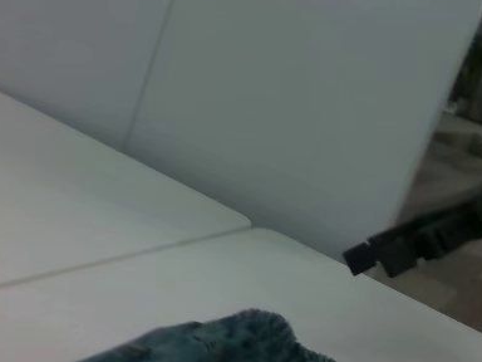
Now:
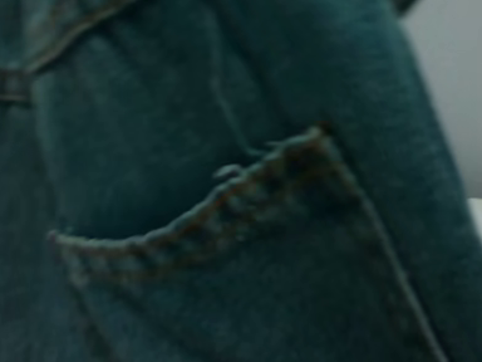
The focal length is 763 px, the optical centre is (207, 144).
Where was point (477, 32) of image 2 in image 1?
[388, 142]
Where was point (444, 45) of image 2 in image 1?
[361, 142]
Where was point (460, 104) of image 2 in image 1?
[355, 190]
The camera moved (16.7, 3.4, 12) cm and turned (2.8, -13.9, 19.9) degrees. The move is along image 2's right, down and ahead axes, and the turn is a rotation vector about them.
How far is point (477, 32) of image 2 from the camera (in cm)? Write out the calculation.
In image 1: (388, 142)
Lens distortion: small
Without the rotation = (388, 142) rotated by (-2.8, 13.9, -19.9) degrees = (589, 79)
Disparity in x = 589 - 477 = 112 px
Pixels from centre = 589 - 207 = 382 px
Depth = (focal length * move right - pixels from centre * move ahead) / disparity = (763 * 16.7 - 382 * 12) / 112 = (12742.1 - 4584) / 112 = 8158.1 / 112 = 72.8 cm
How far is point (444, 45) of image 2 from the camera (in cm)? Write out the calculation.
In image 1: (361, 142)
Lens distortion: small
Without the rotation = (361, 142) rotated by (-2.8, 13.9, -19.9) degrees = (559, 90)
Disparity in x = 559 - 444 = 115 px
Pixels from centre = 559 - 207 = 352 px
Depth = (focal length * move right - pixels from centre * move ahead) / disparity = (763 * 16.7 - 352 * 12) / 115 = (12742.1 - 4224) / 115 = 8518.1 / 115 = 74.1 cm
